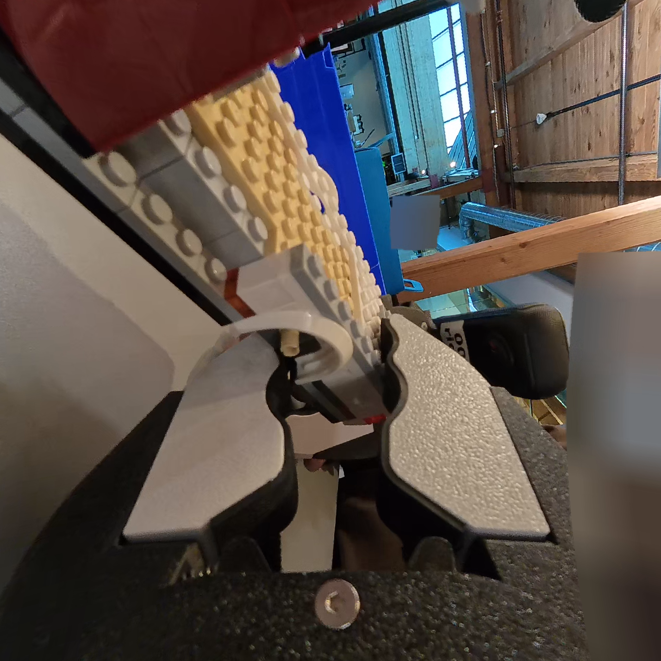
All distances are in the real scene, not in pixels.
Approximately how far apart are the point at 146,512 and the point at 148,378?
0.101 meters

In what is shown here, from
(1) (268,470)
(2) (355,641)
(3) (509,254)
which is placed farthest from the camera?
(3) (509,254)

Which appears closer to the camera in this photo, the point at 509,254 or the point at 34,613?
the point at 34,613

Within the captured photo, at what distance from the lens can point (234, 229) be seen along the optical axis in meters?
0.074

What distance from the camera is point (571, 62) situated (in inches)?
157.95

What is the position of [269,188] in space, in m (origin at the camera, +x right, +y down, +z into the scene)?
(-0.013, -0.032, 0.086)

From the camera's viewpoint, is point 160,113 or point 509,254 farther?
point 509,254

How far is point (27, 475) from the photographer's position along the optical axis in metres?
0.098

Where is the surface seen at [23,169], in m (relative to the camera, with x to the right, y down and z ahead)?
(-0.097, -0.050, 0.123)

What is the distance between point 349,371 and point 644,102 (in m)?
4.430

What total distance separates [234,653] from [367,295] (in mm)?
100

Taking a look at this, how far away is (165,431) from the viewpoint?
0.265 feet

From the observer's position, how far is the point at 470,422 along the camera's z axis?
3.22 inches

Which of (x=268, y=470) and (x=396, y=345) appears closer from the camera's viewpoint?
(x=268, y=470)

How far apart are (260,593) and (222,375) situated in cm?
5.8

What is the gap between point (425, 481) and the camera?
2.69 inches

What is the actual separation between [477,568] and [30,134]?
9.3 centimetres

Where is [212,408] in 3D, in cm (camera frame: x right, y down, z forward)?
(-2.7, 1.9, 8.7)

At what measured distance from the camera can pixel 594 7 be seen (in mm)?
1342

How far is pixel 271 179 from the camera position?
8.5cm

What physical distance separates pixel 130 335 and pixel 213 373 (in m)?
0.071

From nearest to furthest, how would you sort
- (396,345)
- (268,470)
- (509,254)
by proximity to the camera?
(268,470)
(396,345)
(509,254)

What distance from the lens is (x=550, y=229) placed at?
179.5cm
